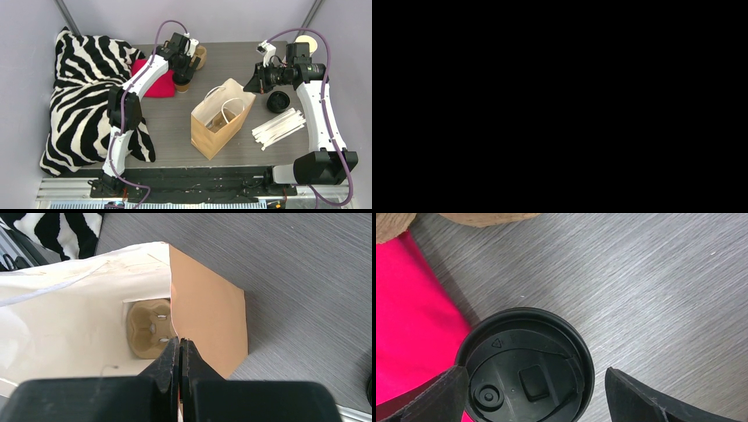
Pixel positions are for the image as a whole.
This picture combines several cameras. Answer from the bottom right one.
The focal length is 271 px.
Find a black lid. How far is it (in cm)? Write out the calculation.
Position in the image: (524, 383)
Endpoints: (469, 385), (591, 363)
Size in the image = sqrt((591 - 469)^2 + (385 - 363)^2) = 124 px
True size ≈ 6.7 cm
Distance from the camera = focal length * true size / size in the image = 271 * 6.7 / 124 = 14.6 cm
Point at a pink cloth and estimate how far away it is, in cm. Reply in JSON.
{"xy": [383, 324], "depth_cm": 23.0}
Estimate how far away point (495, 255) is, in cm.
24.1
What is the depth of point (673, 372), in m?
0.26
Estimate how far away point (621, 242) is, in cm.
23.7
